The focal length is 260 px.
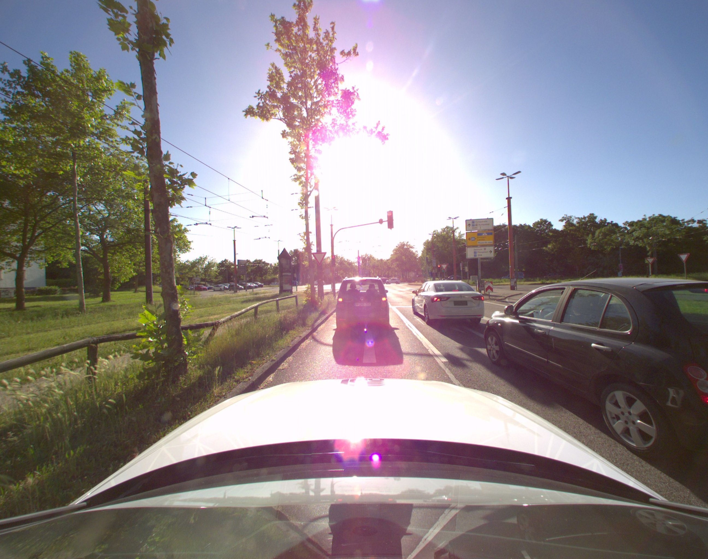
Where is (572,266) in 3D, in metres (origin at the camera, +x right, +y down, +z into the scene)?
(49.45, -2.53, 61.32)

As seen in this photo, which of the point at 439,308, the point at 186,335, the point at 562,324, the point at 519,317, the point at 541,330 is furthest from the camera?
the point at 439,308

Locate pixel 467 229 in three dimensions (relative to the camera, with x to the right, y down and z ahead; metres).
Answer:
(9.10, -3.98, 22.28)

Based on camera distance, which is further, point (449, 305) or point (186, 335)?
point (449, 305)

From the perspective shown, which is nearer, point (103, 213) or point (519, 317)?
point (519, 317)

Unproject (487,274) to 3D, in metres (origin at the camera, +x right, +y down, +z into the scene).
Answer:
(33.15, -0.93, 68.45)

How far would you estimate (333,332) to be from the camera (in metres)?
7.82

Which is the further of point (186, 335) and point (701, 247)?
point (701, 247)

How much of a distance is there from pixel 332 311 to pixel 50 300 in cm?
3769

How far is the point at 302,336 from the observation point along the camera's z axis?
21.7ft

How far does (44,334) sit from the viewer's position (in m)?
8.36

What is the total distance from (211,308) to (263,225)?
8931mm

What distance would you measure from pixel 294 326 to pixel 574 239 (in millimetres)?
75099

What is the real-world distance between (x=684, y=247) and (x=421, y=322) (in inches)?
2890

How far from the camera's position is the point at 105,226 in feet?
79.8

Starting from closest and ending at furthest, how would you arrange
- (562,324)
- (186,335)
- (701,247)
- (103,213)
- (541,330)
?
1. (562,324)
2. (541,330)
3. (186,335)
4. (103,213)
5. (701,247)

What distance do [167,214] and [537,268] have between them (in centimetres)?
7499

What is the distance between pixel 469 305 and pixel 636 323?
19.3 feet

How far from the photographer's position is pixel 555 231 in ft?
211

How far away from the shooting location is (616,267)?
182 feet

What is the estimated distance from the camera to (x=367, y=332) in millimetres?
7634

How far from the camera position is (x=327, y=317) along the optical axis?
10564 millimetres

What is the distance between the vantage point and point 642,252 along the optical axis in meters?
55.6
